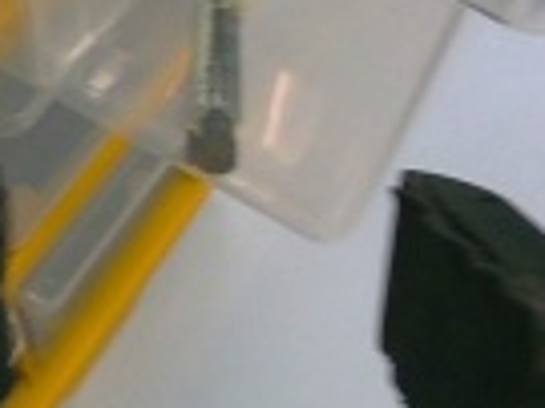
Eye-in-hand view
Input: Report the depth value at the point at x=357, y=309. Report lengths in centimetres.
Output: Roughly 40 centimetres.
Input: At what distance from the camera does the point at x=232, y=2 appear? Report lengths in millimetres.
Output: Roughly 131 millimetres.
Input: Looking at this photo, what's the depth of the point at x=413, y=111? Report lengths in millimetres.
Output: Roughly 136 millimetres.
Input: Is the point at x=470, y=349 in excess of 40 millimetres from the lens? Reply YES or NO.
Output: YES.
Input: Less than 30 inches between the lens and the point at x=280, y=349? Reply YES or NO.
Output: YES.
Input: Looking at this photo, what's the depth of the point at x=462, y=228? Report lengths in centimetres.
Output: Roughly 10 centimetres.
